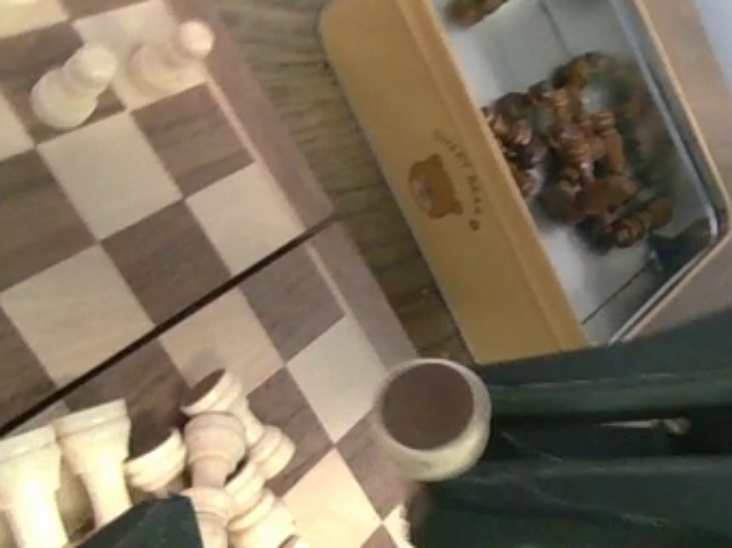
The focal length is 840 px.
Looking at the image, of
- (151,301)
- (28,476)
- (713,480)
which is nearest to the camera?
(713,480)

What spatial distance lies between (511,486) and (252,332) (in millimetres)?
155

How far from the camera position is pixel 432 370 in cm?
12.1

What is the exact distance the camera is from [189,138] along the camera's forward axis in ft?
0.87

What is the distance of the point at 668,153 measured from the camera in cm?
45.0

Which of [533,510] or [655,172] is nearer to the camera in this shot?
[533,510]

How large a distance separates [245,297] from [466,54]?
21.0cm

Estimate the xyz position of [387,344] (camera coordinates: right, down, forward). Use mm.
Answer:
(8, 24, 294)

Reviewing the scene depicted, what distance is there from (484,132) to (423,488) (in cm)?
21.3

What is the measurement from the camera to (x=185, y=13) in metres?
0.28

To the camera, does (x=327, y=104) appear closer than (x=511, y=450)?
No

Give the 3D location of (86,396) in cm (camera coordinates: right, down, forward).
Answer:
(-7.0, 3.1, 22.3)

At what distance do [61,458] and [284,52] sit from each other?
18.9 centimetres

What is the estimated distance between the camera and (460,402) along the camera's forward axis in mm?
117

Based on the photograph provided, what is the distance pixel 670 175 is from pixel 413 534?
380 millimetres

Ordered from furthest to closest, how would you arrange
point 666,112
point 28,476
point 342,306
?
point 666,112, point 342,306, point 28,476

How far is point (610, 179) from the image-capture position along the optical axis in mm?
412

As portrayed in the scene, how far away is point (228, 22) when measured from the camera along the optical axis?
322 mm

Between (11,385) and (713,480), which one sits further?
(11,385)

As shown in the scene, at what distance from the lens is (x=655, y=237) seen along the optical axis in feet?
1.54

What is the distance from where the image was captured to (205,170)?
0.870ft

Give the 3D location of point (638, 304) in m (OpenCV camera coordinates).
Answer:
(0.148, 0.017, 0.446)
